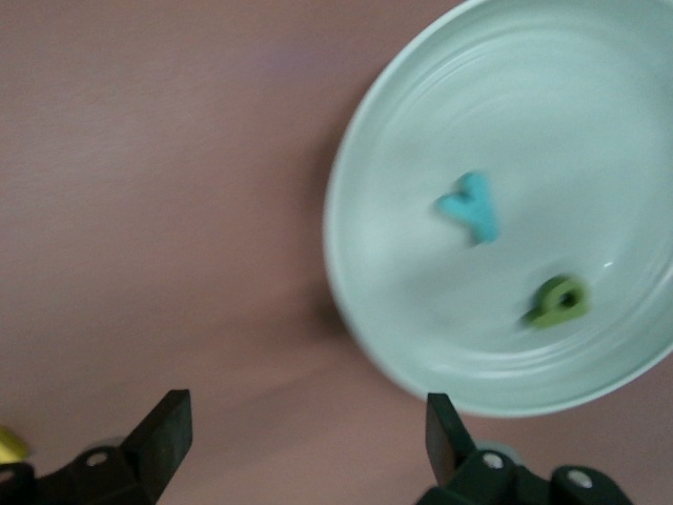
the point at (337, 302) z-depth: 21 centimeters.
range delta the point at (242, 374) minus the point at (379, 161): 4 centimeters.
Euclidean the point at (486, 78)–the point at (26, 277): 24 centimeters.
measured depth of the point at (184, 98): 18 centimeters.
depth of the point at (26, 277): 20 centimeters.
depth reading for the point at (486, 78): 18 centimeters.
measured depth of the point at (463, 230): 20 centimeters.
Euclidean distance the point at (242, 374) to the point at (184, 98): 14 centimeters.
